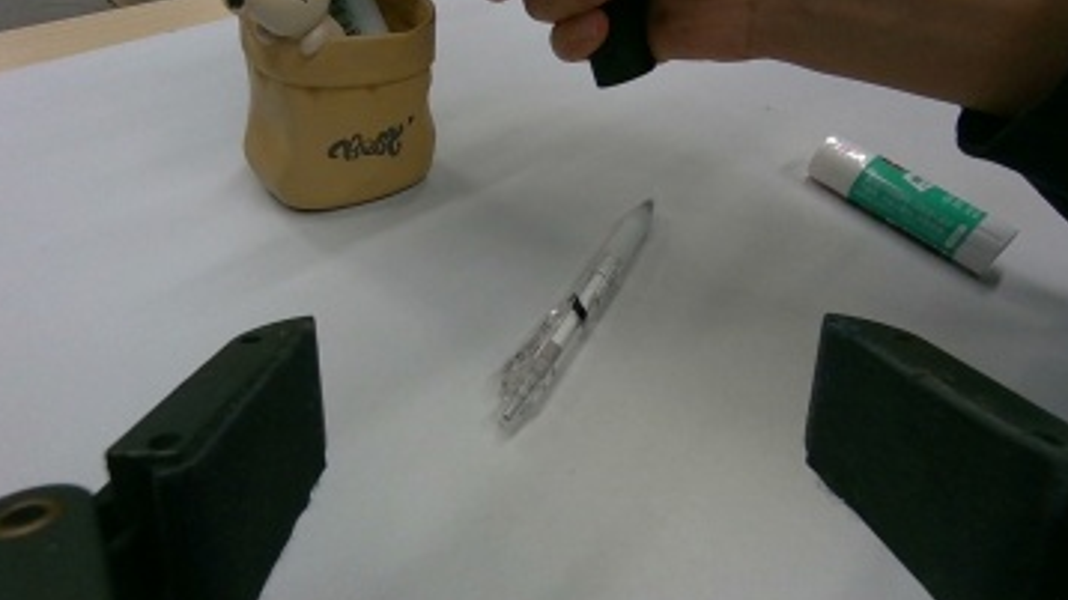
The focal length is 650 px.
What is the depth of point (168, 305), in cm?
23.7
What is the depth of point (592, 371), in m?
0.239
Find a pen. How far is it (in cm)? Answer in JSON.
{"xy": [535, 365], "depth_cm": 23.2}
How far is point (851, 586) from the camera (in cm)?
19.2
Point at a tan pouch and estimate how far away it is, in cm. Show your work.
Pixel: (341, 132)
Edges: (252, 92), (428, 92)
Size in the image = 428 - 252 = 176 px
Real size ≈ 7.0 cm
Distance = focal length * real size / size in the image = 650 * 7.0 / 176 = 25.9 cm
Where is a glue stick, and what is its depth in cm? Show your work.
Pixel: (962, 234)
Edges: (896, 227), (922, 180)
Size in the image = sqrt((922 - 896)^2 + (227 - 180)^2) = 54 px
Real size ≈ 2.5 cm
Distance = focal length * real size / size in the image = 650 * 2.5 / 54 = 30.1 cm
